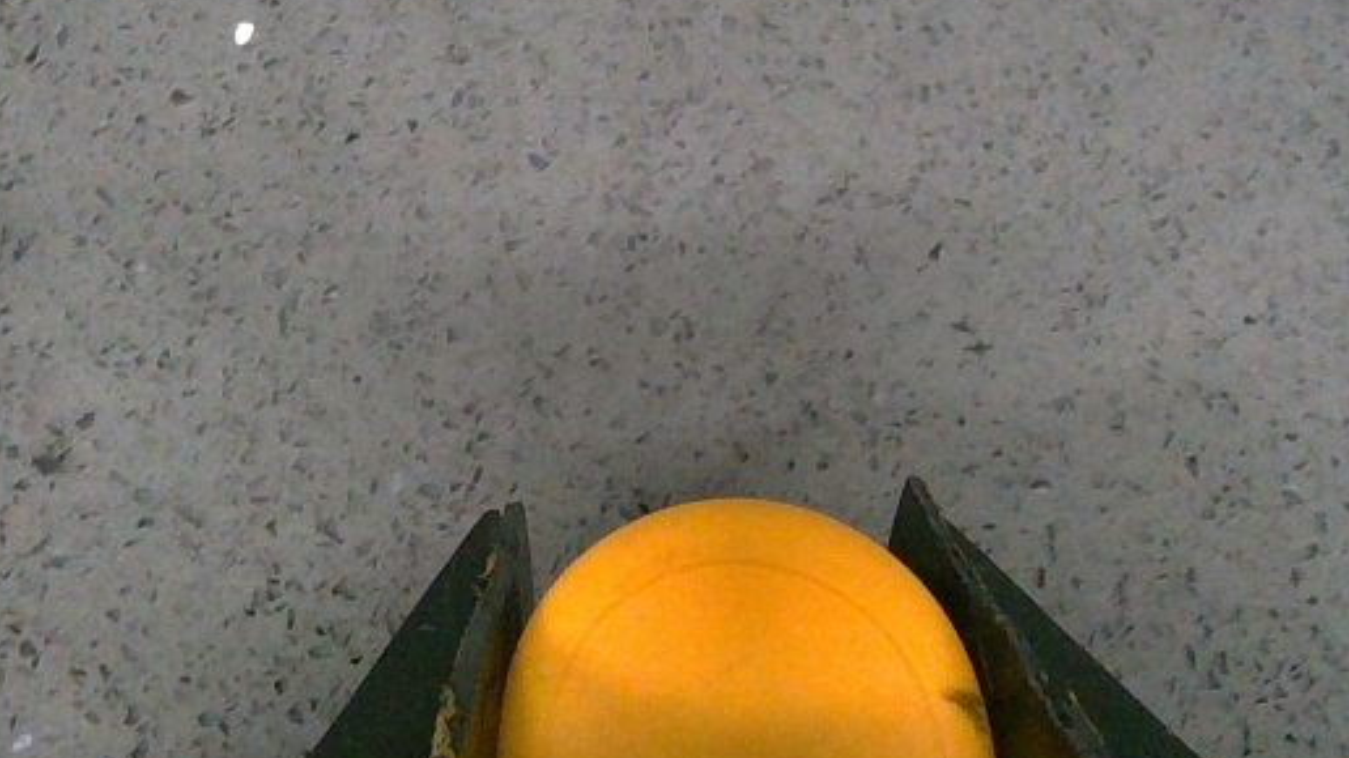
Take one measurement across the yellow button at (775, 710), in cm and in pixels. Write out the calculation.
Physical size ≈ 3.5 cm
Edges: (505, 710), (981, 710)
Size in the image = 981 − 505 = 476 px
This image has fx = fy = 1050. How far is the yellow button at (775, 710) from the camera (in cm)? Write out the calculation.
Distance from the camera = focal length × physical size ÷ size in the image = 1050 × 3.5 ÷ 476 = 7.7 cm
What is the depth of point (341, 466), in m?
0.159
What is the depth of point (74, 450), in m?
0.158
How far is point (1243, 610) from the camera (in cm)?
15.7
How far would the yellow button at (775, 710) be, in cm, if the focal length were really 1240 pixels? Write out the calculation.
Distance from the camera = focal length × physical size ÷ size in the image = 1240 × 3.5 ÷ 476 = 9.1 cm
